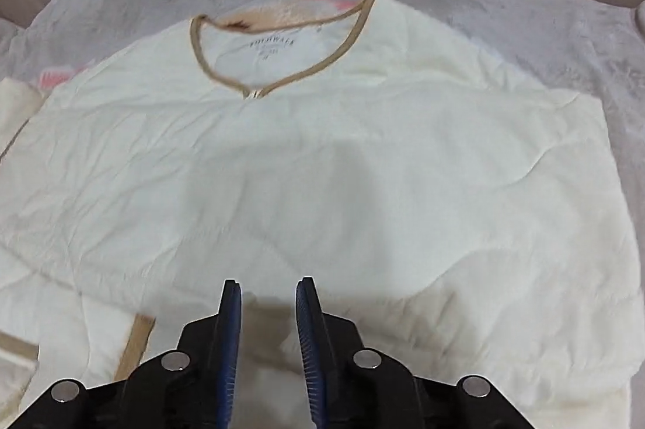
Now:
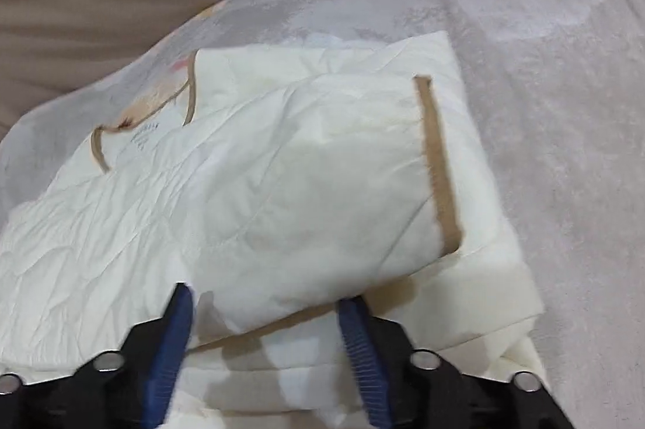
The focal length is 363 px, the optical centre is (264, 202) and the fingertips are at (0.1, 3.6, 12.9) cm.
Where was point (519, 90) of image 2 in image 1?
[638, 182]
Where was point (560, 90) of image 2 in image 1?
out of view
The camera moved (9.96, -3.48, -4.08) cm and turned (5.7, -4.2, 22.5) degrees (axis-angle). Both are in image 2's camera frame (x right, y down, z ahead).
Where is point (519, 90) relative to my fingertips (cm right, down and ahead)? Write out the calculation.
In image 1: (638, 182)
Lens distortion: too large to triangulate
Estimated depth ≈ 18.7 cm
Right of the camera ≈ 16.8 cm
Down from the camera ≈ -7.5 cm
From the fingertips = (right, down, depth) - fingertips = (16.8, -7.5, 18.7) - (0.1, 3.6, 12.9) = (16.7, -11.1, 5.8) cm
Between the fingers? no
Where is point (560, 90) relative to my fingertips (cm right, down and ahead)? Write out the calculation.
In image 1: out of view, so can't triangulate
Estimated depth ≈ 17.1 cm
Right of the camera ≈ 19.6 cm
Down from the camera ≈ -7.4 cm
From the fingertips = (right, down, depth) - fingertips = (19.6, -7.4, 17.1) - (0.1, 3.6, 12.9) = (19.5, -11.0, 4.2) cm
Between the fingers? no
